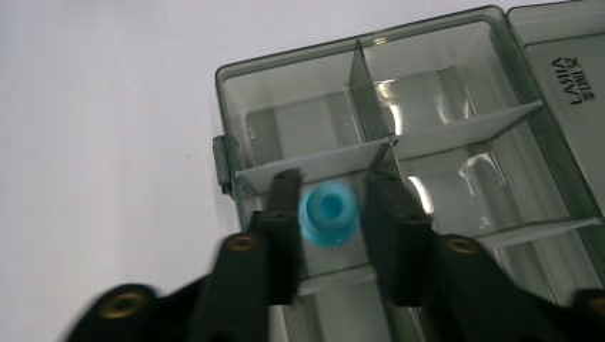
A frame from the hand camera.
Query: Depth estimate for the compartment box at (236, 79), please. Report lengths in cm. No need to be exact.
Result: 14 centimeters.
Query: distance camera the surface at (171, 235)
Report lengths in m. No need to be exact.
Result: 0.16 meters.
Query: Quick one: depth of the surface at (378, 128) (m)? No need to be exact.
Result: 0.13 meters.
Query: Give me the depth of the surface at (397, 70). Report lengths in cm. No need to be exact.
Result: 16 centimeters.
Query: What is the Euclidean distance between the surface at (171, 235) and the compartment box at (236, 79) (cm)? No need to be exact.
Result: 9 centimeters.
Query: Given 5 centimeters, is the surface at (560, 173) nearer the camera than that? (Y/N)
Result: N.
